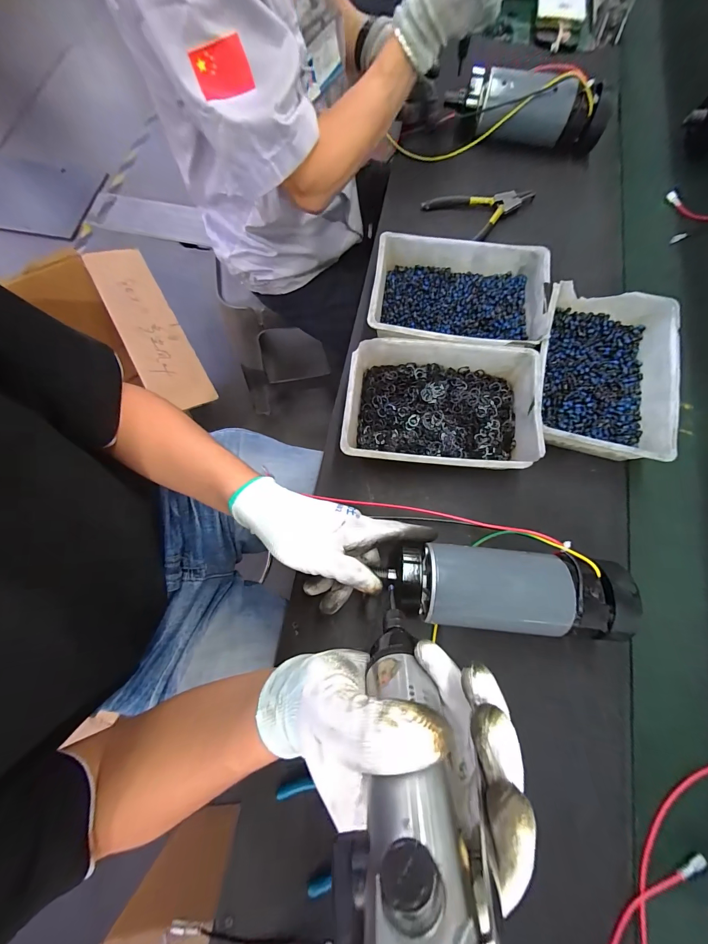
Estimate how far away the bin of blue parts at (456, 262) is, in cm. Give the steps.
Opposite edges: (373, 283), (547, 299)
Physical size ≈ 21.6 cm
Size in pixels = √((547 - 373)² + (299 - 283)²) = 175 px
Focal length ≈ 330 px
Distance from the camera = focal length · physical size / size in pixels = 330 · 21.6 / 175 = 40.7 cm
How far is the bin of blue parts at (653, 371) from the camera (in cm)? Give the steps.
Opposite edges: (617, 295), (617, 461)
Physical size ≈ 19.1 cm
Size in pixels = 461 - 295 = 166 px
Distance from the camera = focal length · physical size / size in pixels = 330 · 19.1 / 166 = 38.0 cm
